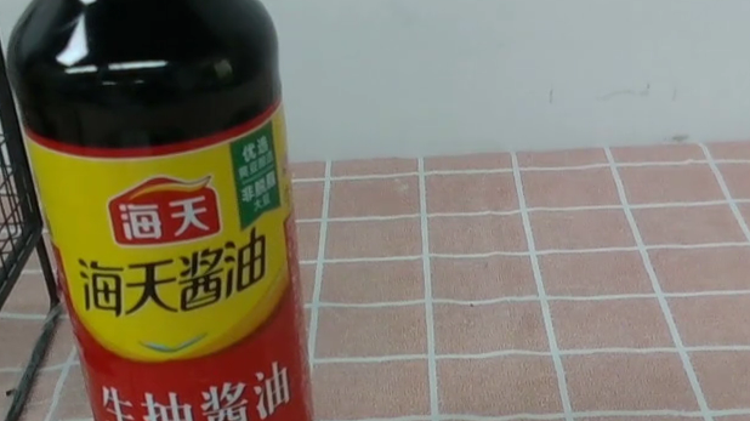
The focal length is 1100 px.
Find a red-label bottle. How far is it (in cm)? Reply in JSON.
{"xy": [146, 44], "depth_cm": 22.2}
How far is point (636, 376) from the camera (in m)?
0.417
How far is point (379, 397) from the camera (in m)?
0.415
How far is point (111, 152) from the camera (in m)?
0.228
